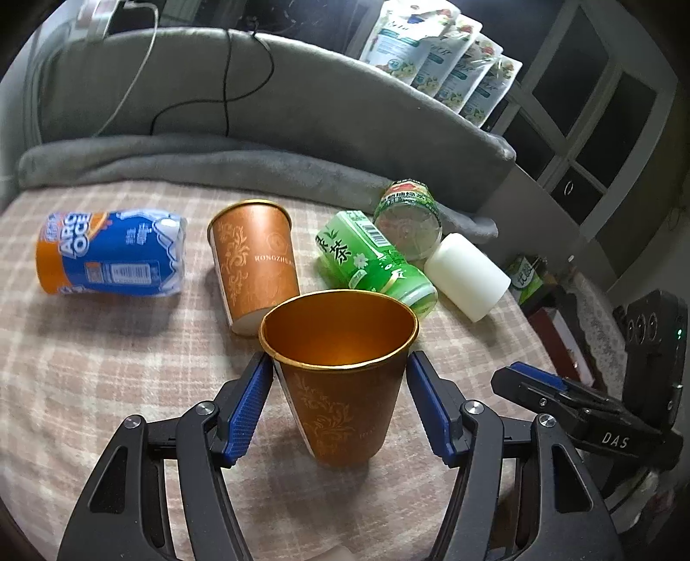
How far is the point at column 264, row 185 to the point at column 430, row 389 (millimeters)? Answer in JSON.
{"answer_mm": 301}
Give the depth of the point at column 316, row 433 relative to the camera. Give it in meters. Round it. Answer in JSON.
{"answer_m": 0.11}
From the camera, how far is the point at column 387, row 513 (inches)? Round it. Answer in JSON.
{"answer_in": 5}
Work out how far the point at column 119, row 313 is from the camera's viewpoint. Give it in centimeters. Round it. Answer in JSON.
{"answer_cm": 15}
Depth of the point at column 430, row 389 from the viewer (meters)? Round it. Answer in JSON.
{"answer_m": 0.09}
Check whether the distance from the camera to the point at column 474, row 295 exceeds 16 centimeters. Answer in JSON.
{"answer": true}
